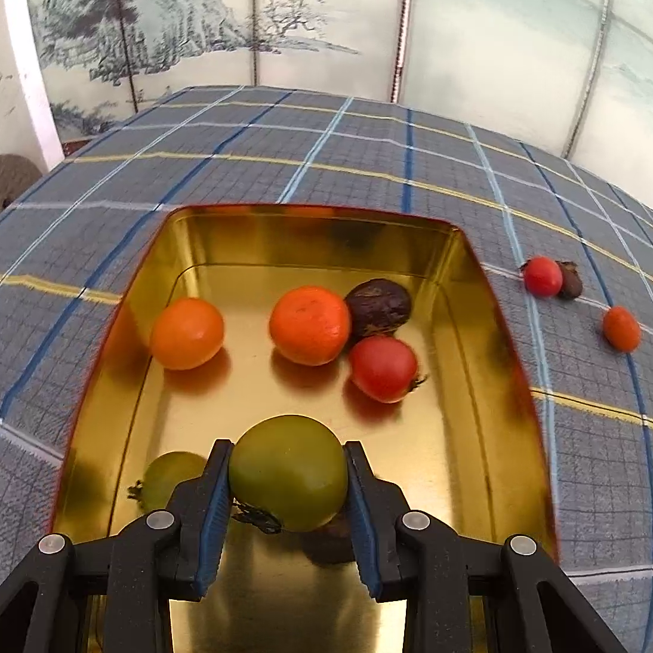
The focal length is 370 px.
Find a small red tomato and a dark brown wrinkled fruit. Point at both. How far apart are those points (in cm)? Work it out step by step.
Small red tomato: at (381, 361), depth: about 16.2 cm
Dark brown wrinkled fruit: at (570, 291), depth: about 21.7 cm
Offset in the image plane: about 18.4 cm
Depth offset = 21.7 - 16.2 = 5.5 cm
Distance = sqrt(offset in the image plane^2 + depth offset^2) = sqrt(18.4^2 + 5.5^2) = 19.2 cm
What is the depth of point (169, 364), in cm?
17.3
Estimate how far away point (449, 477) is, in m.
0.155
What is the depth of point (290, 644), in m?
0.113
